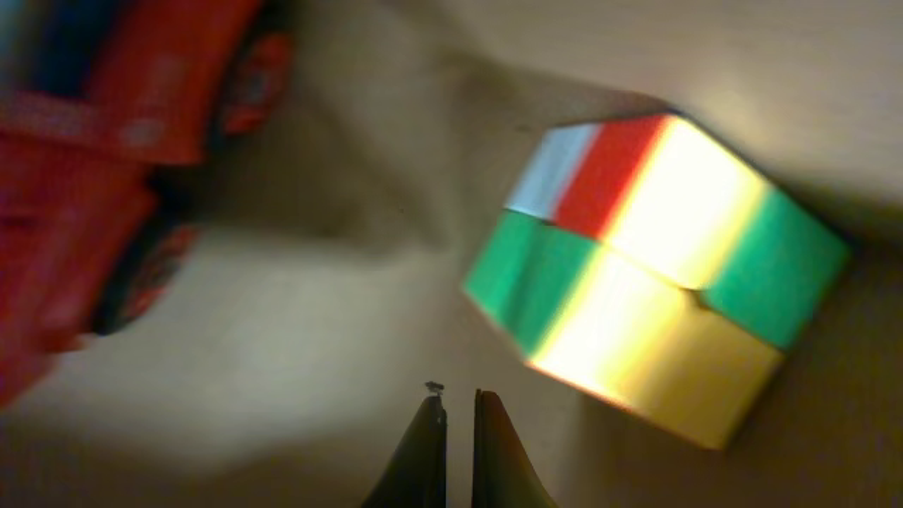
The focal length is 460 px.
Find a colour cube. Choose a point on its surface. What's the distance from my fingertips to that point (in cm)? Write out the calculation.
Where the fingertips would meet: pixel (446, 420), depth ≈ 9.5 cm
Colour cube: pixel (656, 268), depth ≈ 8.1 cm
Ahead = object depth - fingertip depth = 8.1 - 9.5 = -1.4 cm
Right of the fingertips ≈ 3.7 cm
Down from the fingertips ≈ -3.2 cm
Total distance = sqrt(ahead^2 + right^2 + down^2) = sqrt((-1.4)^2 + 3.7^2 + (-3.2)^2) = 5.1 cm
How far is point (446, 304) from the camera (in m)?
0.123
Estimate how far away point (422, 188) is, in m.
0.118
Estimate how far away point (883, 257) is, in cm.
8.4
